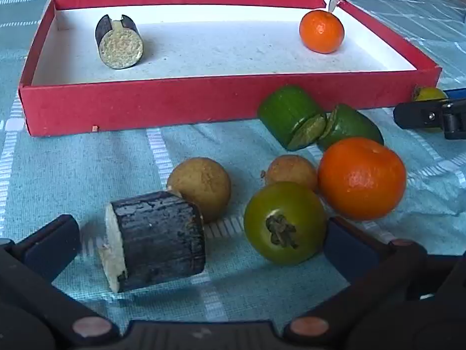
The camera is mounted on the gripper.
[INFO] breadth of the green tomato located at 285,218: 1.2in
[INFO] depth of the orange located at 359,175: 6.2in
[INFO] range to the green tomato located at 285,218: 5.3in
